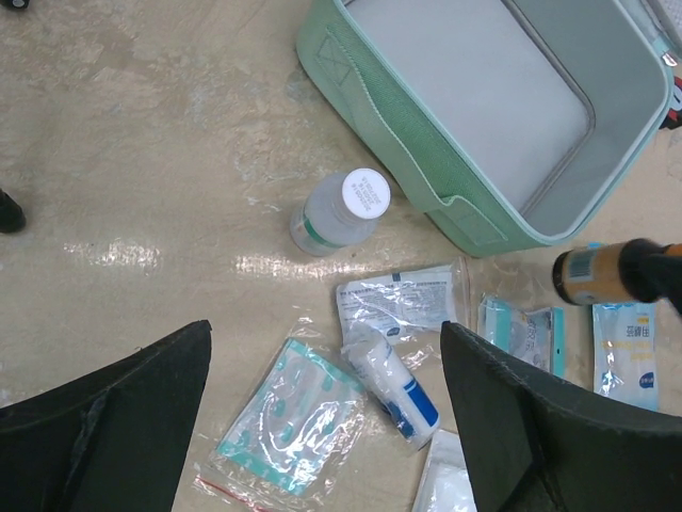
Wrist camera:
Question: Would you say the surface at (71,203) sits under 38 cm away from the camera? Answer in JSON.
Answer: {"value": true}

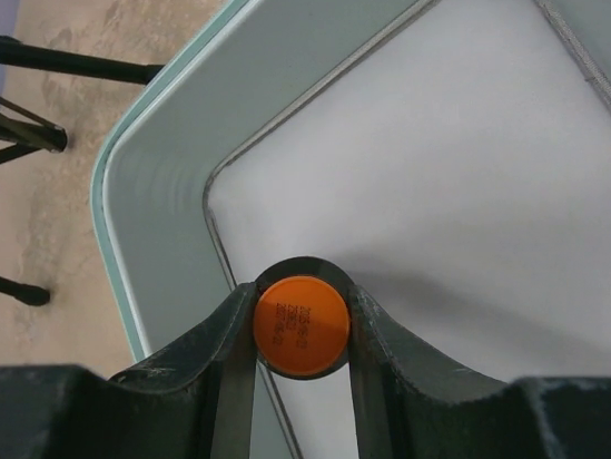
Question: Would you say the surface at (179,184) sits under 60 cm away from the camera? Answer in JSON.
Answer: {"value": true}

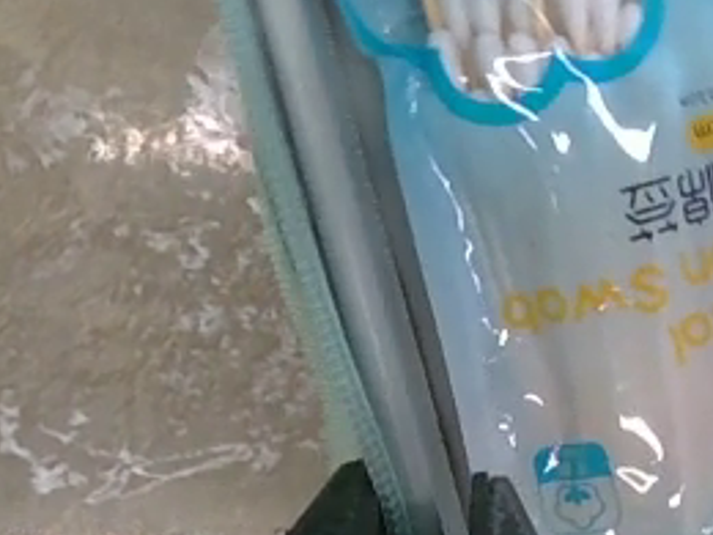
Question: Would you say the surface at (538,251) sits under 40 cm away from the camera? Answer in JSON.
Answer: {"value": true}

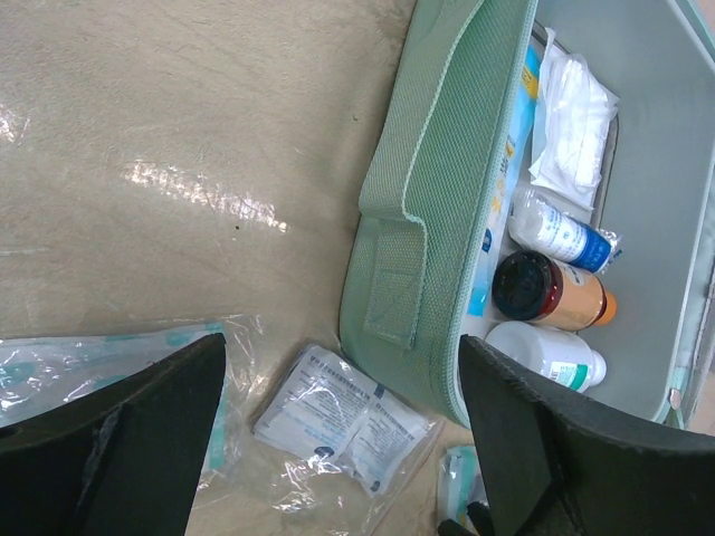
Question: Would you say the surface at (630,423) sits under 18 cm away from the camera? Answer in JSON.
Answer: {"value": true}

